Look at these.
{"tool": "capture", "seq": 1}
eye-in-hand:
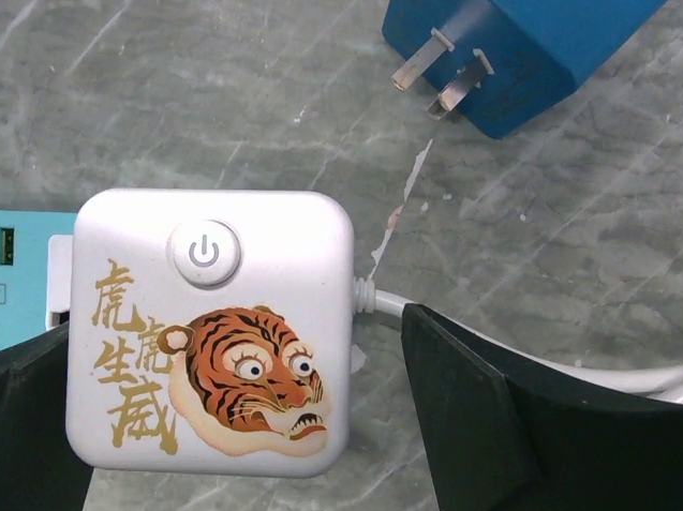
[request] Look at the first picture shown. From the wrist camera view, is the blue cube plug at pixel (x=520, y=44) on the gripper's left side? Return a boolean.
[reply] False
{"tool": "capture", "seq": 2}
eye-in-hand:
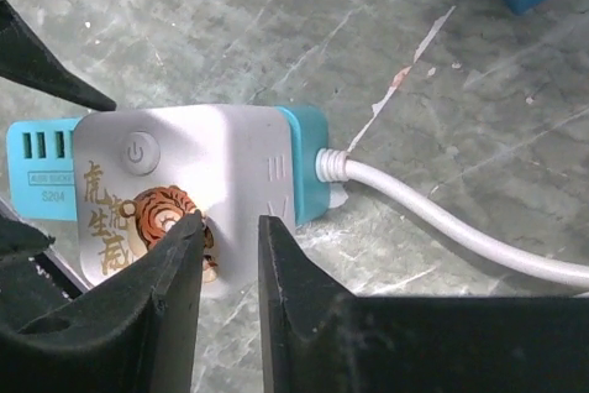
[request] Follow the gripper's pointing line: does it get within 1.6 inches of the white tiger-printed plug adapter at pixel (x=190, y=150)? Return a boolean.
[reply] True
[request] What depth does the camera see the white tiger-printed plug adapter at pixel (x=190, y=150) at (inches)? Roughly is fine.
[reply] 6 inches.
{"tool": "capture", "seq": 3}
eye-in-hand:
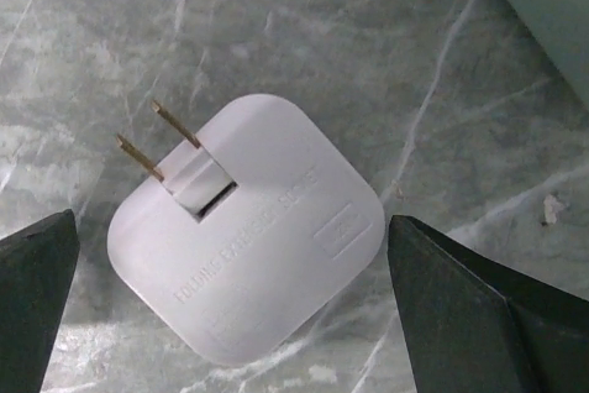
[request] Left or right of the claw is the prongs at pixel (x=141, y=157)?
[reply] Easy: left.
